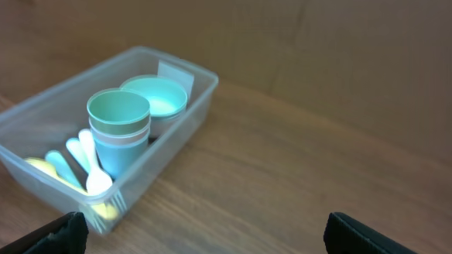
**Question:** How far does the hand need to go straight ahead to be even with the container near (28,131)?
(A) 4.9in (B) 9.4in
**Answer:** B

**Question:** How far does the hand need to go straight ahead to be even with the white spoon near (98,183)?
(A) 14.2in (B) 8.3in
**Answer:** B

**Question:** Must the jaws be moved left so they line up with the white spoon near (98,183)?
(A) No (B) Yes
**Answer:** B

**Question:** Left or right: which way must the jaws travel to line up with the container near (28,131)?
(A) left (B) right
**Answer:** A

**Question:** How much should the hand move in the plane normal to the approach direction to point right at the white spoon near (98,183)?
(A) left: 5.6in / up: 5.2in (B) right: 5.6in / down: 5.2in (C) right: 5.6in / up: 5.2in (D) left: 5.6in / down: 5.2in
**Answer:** D

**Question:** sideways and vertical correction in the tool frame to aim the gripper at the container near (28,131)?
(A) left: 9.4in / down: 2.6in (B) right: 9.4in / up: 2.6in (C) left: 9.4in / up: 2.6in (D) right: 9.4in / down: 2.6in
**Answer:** A

